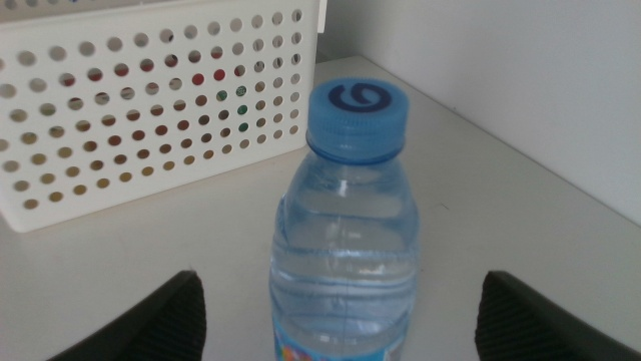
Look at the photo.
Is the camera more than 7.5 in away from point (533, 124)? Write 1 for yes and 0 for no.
1

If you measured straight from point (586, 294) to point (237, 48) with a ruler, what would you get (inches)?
11.6 in

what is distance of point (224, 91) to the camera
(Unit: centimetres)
34.9 cm

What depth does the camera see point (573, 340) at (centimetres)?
8.1 cm

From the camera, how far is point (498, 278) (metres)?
0.109 m

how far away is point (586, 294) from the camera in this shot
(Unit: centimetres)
30.2 cm

